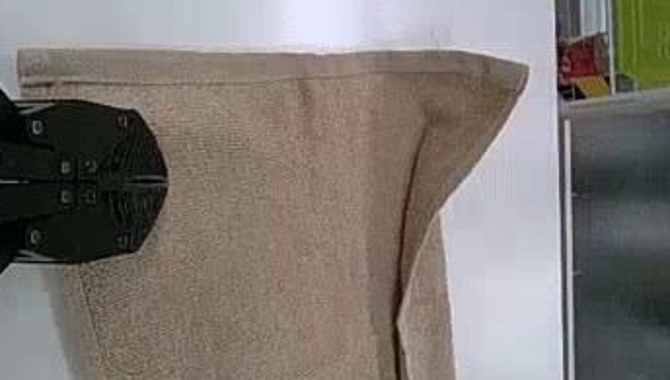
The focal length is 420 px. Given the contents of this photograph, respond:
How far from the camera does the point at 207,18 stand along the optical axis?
0.801 ft

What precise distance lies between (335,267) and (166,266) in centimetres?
12.4

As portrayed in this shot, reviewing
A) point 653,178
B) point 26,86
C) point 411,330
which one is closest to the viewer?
point 26,86

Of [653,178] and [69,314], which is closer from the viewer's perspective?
[69,314]

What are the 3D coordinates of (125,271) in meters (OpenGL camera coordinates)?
(-0.109, -0.043, -0.213)

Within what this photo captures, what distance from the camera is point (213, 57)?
0.240m

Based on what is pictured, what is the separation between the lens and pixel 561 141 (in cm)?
278.2

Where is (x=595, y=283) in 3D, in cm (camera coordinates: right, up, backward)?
(190.8, -68.9, -324.1)

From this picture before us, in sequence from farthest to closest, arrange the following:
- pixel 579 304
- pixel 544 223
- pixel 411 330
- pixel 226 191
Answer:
pixel 579 304
pixel 544 223
pixel 411 330
pixel 226 191

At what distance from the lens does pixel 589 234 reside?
3.153 m

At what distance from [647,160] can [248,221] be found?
200.48 inches

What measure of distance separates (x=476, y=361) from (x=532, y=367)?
0.125 metres

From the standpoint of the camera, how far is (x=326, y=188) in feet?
0.980

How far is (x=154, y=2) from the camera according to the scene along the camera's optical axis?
0.224 meters

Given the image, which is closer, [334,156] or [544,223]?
[334,156]

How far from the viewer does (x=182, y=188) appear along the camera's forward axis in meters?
0.231

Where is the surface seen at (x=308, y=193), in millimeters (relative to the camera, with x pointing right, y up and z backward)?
(-19, -3, -289)

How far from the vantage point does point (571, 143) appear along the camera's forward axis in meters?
2.916

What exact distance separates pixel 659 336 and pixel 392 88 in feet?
18.318

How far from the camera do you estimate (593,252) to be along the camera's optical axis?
3.218 meters

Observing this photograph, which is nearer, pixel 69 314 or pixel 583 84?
pixel 69 314

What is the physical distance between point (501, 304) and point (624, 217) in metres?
4.015

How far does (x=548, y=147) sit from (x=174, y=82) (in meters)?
0.456
